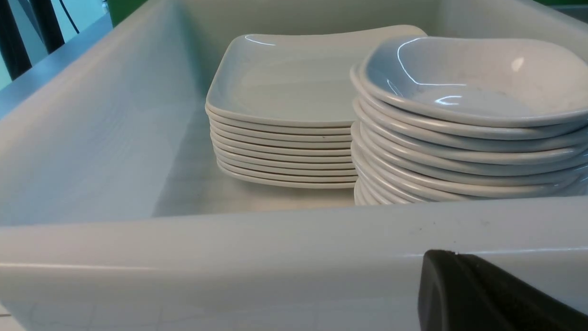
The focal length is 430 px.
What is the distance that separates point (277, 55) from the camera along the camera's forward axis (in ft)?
1.683

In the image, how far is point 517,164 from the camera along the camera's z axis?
0.634 feet

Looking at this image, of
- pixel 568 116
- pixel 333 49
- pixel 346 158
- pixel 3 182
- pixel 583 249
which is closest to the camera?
pixel 583 249

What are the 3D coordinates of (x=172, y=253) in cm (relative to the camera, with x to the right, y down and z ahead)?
(-4.1, 3.0, 14.5)

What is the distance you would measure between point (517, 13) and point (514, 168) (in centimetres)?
26.2

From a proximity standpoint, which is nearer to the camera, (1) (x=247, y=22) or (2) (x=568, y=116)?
(2) (x=568, y=116)

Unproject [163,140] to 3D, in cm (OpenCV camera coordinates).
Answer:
(-13.9, -2.6, 45.6)

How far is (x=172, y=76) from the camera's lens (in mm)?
515

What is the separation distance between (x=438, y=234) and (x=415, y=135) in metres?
0.070

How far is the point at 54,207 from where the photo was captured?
267 mm

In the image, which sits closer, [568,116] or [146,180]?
[568,116]

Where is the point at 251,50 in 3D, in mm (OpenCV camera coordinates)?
(-51, -138, 517)

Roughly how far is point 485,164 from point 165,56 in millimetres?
404

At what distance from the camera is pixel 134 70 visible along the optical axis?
0.409m

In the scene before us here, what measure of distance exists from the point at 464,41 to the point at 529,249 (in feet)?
0.619

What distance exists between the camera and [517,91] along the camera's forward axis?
0.864 feet

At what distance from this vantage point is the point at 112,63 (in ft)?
1.216

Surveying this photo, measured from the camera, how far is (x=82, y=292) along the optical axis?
0.485 ft

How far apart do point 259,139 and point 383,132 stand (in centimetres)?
16.0

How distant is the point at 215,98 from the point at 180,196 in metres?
0.099

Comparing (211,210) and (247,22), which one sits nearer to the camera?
(211,210)

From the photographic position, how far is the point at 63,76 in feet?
1.055

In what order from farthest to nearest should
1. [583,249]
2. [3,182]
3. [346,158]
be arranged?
[346,158], [3,182], [583,249]
